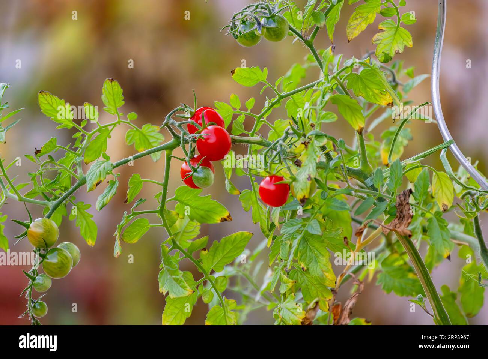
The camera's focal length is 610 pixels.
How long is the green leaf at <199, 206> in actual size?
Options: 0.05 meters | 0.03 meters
0.05 meters
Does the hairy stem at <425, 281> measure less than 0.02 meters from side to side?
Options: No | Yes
Yes
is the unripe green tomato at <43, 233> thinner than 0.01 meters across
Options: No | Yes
No
